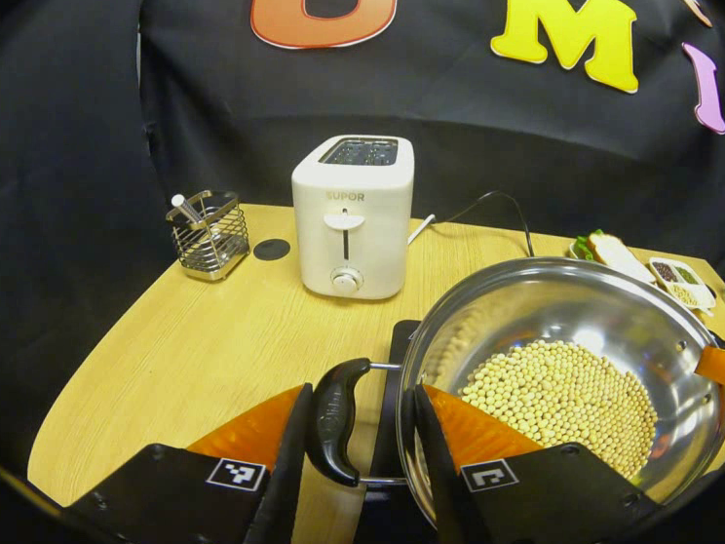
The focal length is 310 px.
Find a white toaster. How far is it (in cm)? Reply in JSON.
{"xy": [356, 175], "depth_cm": 26.3}
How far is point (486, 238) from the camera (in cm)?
49.9
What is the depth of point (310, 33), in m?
0.411
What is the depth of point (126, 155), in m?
0.452
